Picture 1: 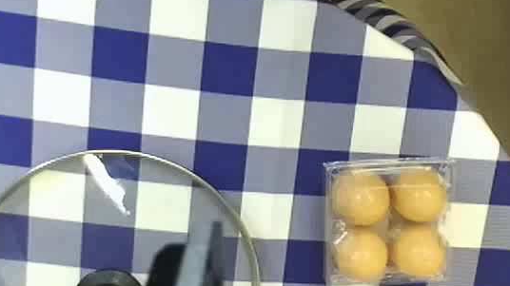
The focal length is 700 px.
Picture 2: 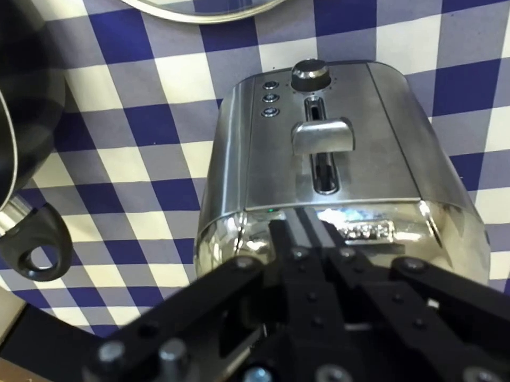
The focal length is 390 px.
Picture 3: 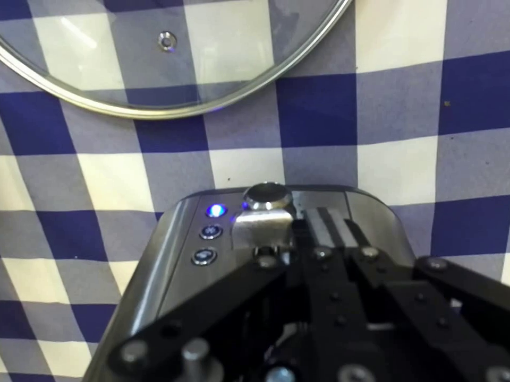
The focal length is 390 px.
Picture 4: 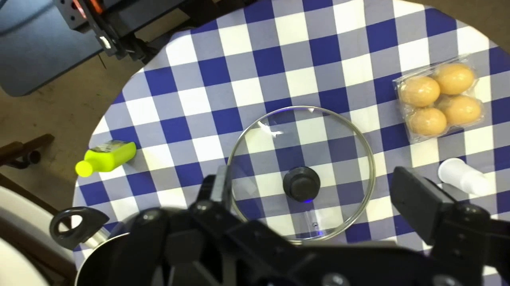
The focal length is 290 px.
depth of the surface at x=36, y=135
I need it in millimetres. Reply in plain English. The surface at x=36, y=135 has a depth from the camera of 1351 mm.
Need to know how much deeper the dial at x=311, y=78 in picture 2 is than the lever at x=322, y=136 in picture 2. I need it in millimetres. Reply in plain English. The dial at x=311, y=78 in picture 2 sits deeper in the scene than the lever at x=322, y=136 in picture 2, by 56 mm.
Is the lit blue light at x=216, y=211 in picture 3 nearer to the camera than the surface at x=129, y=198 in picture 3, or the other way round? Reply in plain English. In the depth comparison of the surface at x=129, y=198 in picture 3 and the lit blue light at x=216, y=211 in picture 3, the closer one is the lit blue light at x=216, y=211 in picture 3.
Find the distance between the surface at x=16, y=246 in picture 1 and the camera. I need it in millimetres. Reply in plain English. The camera is separated from the surface at x=16, y=246 in picture 1 by 588 mm.
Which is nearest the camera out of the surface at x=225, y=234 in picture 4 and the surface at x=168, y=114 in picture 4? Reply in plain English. Of the surface at x=225, y=234 in picture 4 and the surface at x=168, y=114 in picture 4, the one in front from the camera's view is the surface at x=225, y=234 in picture 4.
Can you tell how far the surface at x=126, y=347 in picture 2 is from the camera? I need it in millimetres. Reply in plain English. The photo places the surface at x=126, y=347 in picture 2 at a depth of 83 mm.
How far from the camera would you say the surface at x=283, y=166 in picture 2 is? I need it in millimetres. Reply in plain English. The surface at x=283, y=166 in picture 2 sits 203 mm from the camera.
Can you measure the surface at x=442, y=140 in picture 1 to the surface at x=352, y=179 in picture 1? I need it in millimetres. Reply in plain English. In the real scene, the surface at x=442, y=140 in picture 1 and the surface at x=352, y=179 in picture 1 are separated by 102 mm, point to point.
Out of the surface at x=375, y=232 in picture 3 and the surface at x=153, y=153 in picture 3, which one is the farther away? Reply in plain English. Out of the surface at x=375, y=232 in picture 3 and the surface at x=153, y=153 in picture 3, the one further from the camera is the surface at x=153, y=153 in picture 3.
